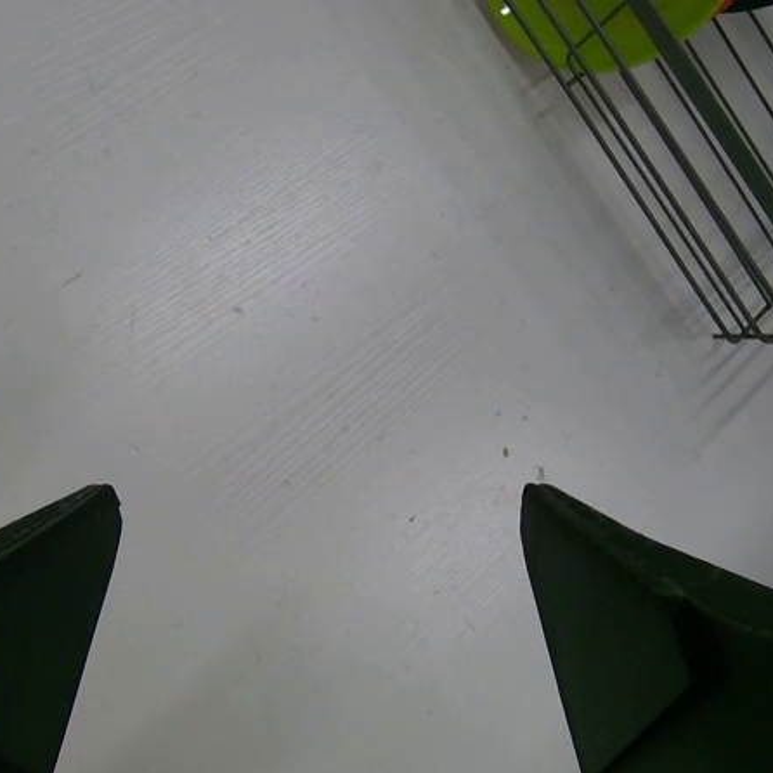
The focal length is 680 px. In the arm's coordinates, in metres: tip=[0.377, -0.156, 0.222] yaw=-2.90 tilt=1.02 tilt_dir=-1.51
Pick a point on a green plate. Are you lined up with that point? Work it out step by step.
Green plate: at (626, 26)
Going straight down, the gripper lands at: (217, 498)
Gap right in the image ~ 0.208 m
Gap up in the image ~ 0.251 m
Image right, in the arm's axes = (cos(yaw), sin(yaw)) = (cos(-2.90), sin(-2.90)) = (-0.971, -0.239)
Image up, in the arm's axes = (-sin(yaw), cos(yaw)) = (0.239, -0.971)
Move = gap right * image right + gap up * image up = 0.208 * (-0.971, -0.239) + 0.251 * (0.239, -0.971) = (-0.142, -0.293) m
Target = tip + move = (0.377, -0.156) + (-0.142, -0.293) = (0.235, -0.449) m
Distance to move = sqrt((-0.142)**2 + (-0.293)**2) = 0.326 m
Lined up (within 0.02 m)? 0.326 >= 0.02, so no
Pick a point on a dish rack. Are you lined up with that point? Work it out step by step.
Dish rack: at (749, 163)
Going straight down, the gripper lands at: (217, 498)
Gap right in the image ~ 0.239 m
Gap up in the image ~ 0.157 m
Image right, in the arm's axes = (cos(yaw), sin(yaw)) = (cos(-2.90), sin(-2.90)) = (-0.971, -0.239)
Image up, in the arm's axes = (-sin(yaw), cos(yaw)) = (0.239, -0.971)
Move = gap right * image right + gap up * image up = 0.239 * (-0.971, -0.239) + 0.157 * (0.239, -0.971) = (-0.195, -0.210) m
Target = tip + move = (0.377, -0.156) + (-0.195, -0.210) = (0.182, -0.366) m
Distance to move = sqrt((-0.195)**2 + (-0.210)**2) = 0.287 m
Lined up (within 0.02 m)? 0.287 >= 0.02, so no
